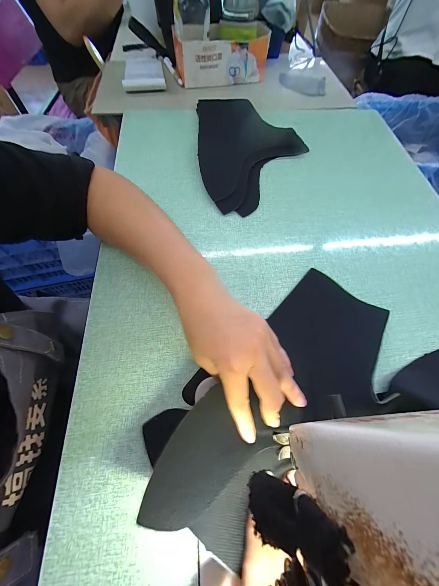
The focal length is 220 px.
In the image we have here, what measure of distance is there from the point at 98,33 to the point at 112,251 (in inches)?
29.13

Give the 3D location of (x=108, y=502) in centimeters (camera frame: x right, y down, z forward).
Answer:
(-9.2, 17.3, 18.4)

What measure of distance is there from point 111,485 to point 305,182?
461 mm

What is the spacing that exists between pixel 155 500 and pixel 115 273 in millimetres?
224

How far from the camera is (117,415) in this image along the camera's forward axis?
0.212 metres

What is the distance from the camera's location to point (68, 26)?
62.2 centimetres

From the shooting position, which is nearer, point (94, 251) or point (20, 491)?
point (20, 491)

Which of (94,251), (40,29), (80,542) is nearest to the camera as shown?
(80,542)

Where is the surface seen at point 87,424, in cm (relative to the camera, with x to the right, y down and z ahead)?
(-12.3, 12.2, 20.7)

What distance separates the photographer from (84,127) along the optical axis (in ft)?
2.395

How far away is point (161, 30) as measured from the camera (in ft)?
1.656

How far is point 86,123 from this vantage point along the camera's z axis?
72.6cm

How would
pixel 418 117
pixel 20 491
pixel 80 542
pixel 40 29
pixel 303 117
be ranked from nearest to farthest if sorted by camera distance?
1. pixel 80 542
2. pixel 20 491
3. pixel 303 117
4. pixel 40 29
5. pixel 418 117

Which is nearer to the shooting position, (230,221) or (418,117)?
(230,221)

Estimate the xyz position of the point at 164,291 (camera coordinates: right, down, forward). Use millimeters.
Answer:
(-67, -2, 271)

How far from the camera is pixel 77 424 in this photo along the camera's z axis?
20.7 centimetres

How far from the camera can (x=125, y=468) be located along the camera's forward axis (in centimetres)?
19.5

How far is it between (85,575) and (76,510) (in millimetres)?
40

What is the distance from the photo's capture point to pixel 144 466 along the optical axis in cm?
19.6

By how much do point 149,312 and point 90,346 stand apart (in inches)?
2.72

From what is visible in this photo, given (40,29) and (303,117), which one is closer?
(303,117)

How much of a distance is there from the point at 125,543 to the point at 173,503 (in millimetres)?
65

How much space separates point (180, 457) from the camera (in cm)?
17.2
